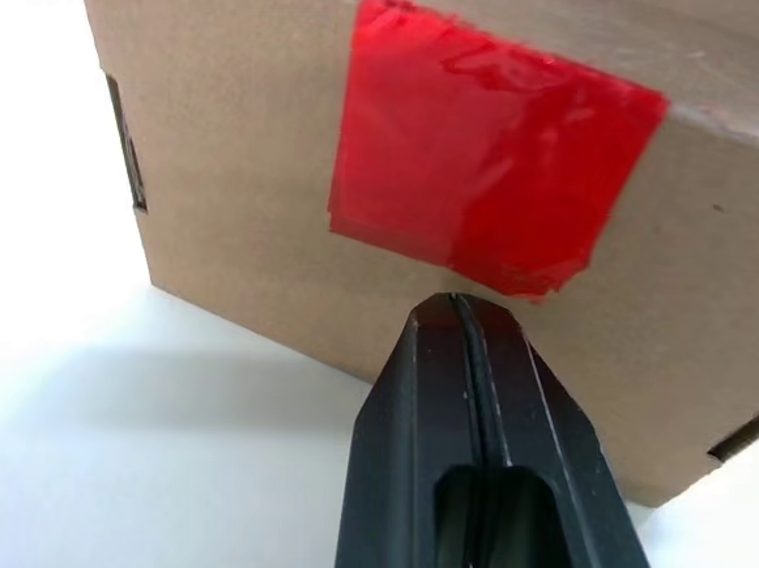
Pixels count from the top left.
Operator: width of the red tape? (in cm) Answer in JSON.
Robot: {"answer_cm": 4.1}
